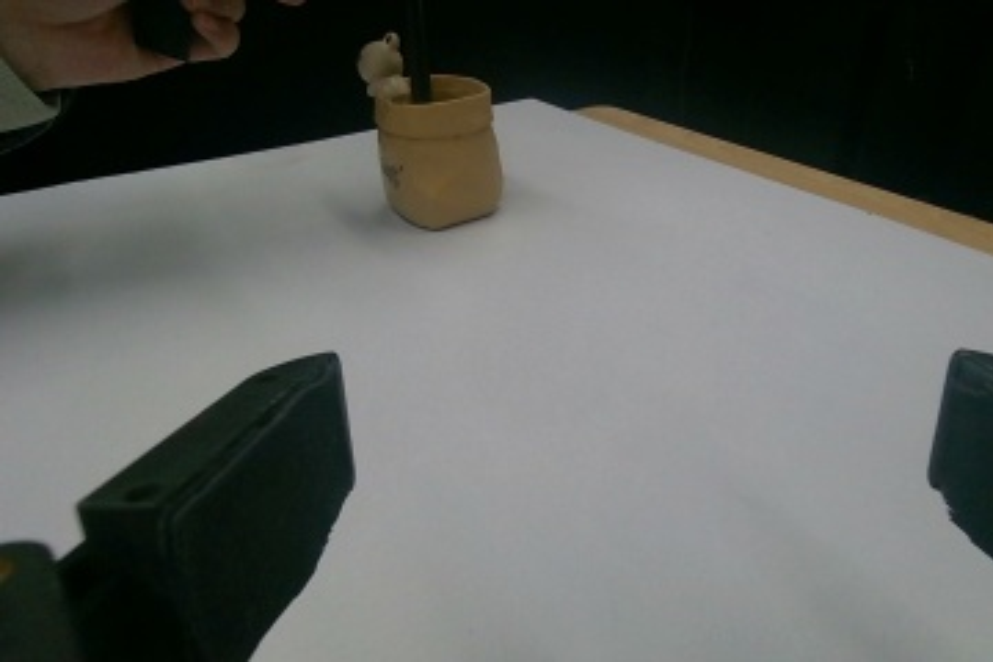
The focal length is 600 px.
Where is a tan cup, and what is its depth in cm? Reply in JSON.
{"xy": [437, 136], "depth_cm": 34.8}
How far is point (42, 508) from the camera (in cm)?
19.8
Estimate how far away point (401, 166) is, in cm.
36.2
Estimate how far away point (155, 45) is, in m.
0.310
